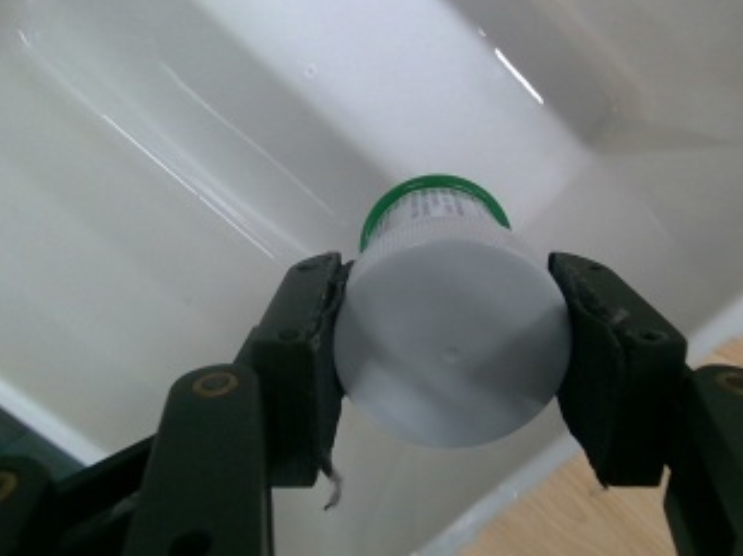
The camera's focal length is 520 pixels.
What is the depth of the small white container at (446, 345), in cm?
8.4
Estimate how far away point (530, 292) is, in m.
0.08
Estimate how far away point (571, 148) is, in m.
0.21
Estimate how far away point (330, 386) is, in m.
0.08
